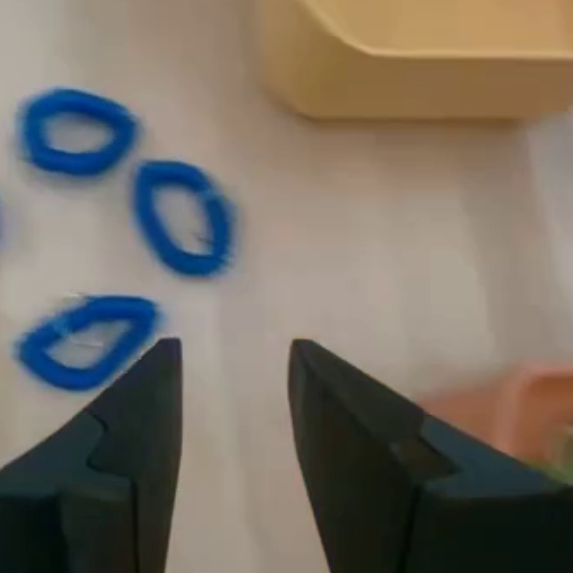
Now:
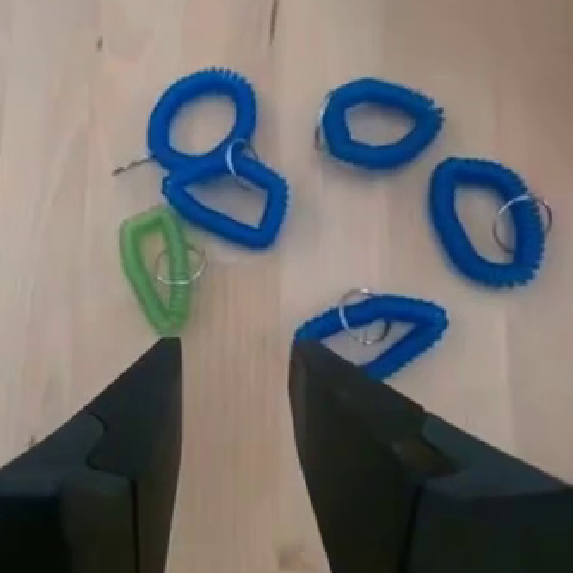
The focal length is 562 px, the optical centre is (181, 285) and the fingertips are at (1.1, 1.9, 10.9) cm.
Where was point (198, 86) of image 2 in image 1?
out of view
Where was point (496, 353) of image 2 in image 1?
[208, 337]
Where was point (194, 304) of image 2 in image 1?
out of view
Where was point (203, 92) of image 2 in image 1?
out of view
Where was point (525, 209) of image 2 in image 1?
[220, 203]
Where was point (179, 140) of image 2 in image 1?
out of view
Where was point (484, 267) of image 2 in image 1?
[188, 260]
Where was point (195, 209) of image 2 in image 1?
out of view
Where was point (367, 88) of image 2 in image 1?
[62, 97]
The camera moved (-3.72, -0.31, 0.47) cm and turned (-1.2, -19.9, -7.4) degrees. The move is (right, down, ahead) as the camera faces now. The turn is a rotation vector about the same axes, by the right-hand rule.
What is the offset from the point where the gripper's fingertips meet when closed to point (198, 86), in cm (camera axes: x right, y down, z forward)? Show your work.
Match in image 1: out of view, so can't triangulate
Depth by eye ≈ 26.8 cm
Right of the camera = (x - centre x) * depth / focal length = (198 - 181) * 26.8 / 562 = 0.8 cm
Down from the camera = (y - centre y) * depth / focal length = (86 - 285) * 26.8 / 562 = -9.5 cm
From the fingertips = (right, down, depth) - fingertips = (0.8, -9.5, 26.8) - (1.1, 1.9, 10.9) = (-0.3, -11.4, 15.9) cm
Between the fingers? no
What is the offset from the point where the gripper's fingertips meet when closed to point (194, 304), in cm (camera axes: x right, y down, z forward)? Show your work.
Match in image 1: out of view, so can't triangulate
Depth by eye ≈ 25.8 cm
Right of the camera = (x - centre x) * depth / focal length = (194 - 181) * 25.8 / 562 = 0.6 cm
Down from the camera = (y - centre y) * depth / focal length = (304 - 285) * 25.8 / 562 = 0.9 cm
From the fingertips = (right, down, depth) - fingertips = (0.6, 0.9, 25.8) - (1.1, 1.9, 10.9) = (-0.5, -1.0, 14.9) cm
Between the fingers? no
